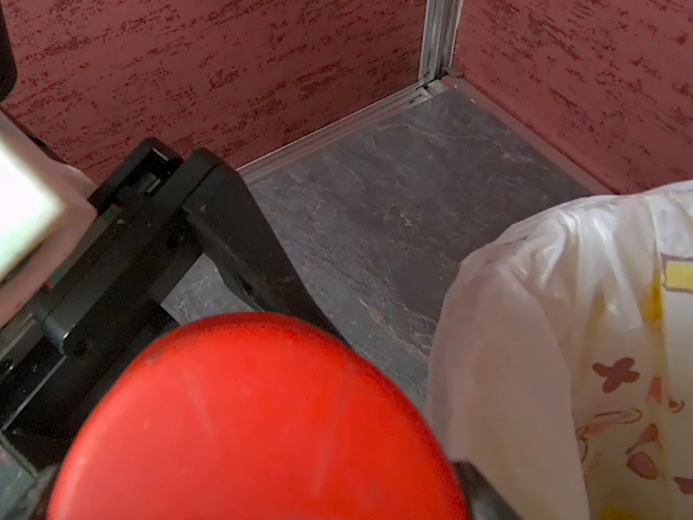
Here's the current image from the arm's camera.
**Question:** is the surface at (x=357, y=44) more distant from the lens than the red cap near (x=264, y=515)
Options: Yes | No
**Answer:** Yes

**Question:** Under 120 cm from the camera, the surface at (x=402, y=25)?
Options: No | Yes
**Answer:** Yes

**Question:** The surface at (x=73, y=200) closer than the surface at (x=544, y=413)?
Options: No | Yes
**Answer:** Yes

**Question:** Along the viewing direction, how far away is the surface at (x=434, y=195)?
Options: 69 cm | 122 cm | 39 cm | 22 cm
**Answer:** 69 cm

**Question:** Checking: how far is the surface at (x=413, y=506) from my camera right now?
Options: 12 cm | 8 cm | 24 cm | 17 cm
**Answer:** 8 cm

**Question:** Can you tell how far the surface at (x=339, y=464) is from the camera?
Options: 4 cm | 17 cm | 8 cm
**Answer:** 8 cm

**Question:** Please determine how far apart the red cap near (x=264, y=515) and the surface at (x=357, y=44) are.
Options: 74 cm | 41 cm | 136 cm
**Answer:** 74 cm

